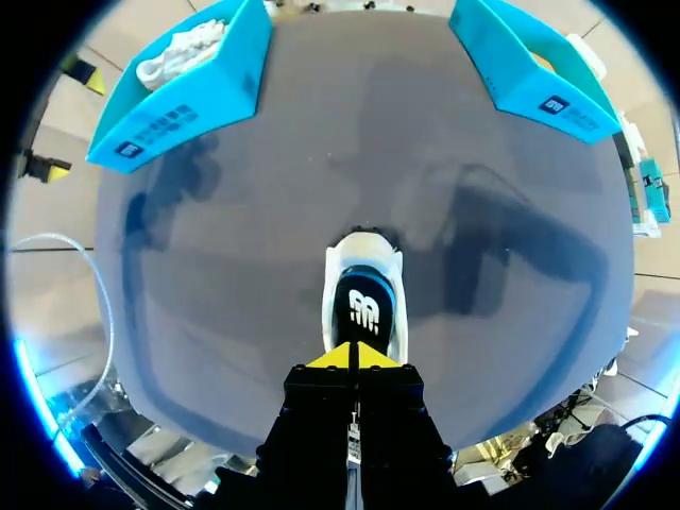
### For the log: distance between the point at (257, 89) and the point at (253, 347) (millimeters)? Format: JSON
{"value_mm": 411}

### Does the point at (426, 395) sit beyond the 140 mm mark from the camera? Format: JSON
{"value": true}

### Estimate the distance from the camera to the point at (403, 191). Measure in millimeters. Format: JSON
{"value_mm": 276}

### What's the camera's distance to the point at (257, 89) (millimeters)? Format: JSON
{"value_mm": 262}

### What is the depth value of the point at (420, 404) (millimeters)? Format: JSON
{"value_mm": 66}

